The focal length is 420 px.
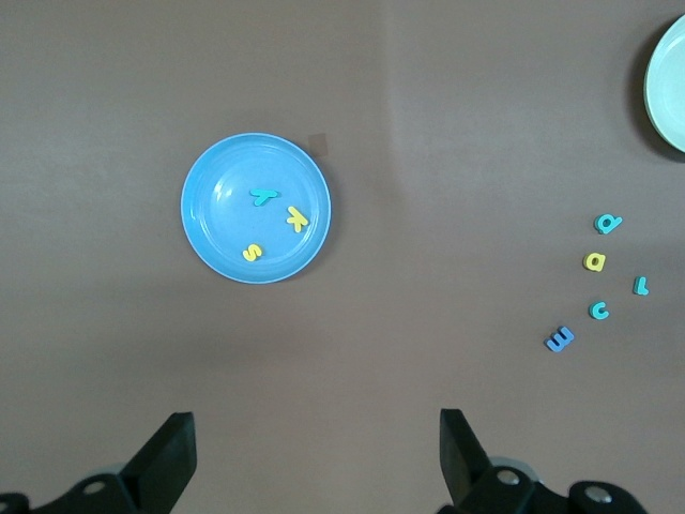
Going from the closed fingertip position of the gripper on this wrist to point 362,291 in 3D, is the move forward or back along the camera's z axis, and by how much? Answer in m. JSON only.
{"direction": "forward", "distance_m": 0.425}

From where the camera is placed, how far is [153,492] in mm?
118

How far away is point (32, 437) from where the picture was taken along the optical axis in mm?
613

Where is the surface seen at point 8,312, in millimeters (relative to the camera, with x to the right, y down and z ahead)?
(-483, 72, 588)

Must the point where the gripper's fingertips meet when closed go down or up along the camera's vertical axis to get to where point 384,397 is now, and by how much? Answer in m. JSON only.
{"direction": "down", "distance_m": 0.138}

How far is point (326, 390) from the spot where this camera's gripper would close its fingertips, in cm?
46.2

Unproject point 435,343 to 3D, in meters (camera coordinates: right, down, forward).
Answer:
(0.129, 0.118, 0.600)

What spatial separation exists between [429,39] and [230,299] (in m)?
0.445

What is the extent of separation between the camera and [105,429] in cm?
61.3

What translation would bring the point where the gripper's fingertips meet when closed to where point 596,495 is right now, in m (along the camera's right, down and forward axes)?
(0.068, -0.009, -0.070)

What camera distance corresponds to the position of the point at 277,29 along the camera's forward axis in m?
0.542

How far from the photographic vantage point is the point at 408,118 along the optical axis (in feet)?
1.833

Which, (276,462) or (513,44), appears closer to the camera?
(513,44)

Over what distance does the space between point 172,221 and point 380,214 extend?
0.288 meters

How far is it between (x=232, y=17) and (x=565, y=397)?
71.1 cm

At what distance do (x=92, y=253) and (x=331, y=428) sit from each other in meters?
0.426

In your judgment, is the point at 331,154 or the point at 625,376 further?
the point at 625,376

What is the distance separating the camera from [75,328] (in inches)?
23.31

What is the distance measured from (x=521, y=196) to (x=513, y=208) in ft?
0.065

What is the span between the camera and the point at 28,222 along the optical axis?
0.571 m

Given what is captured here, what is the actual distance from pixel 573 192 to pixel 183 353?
59.8cm

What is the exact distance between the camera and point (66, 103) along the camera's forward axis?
0.551 m

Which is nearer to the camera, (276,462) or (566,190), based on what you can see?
(566,190)

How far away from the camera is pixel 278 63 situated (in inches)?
21.56

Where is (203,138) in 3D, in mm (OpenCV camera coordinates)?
(-192, -166, 559)
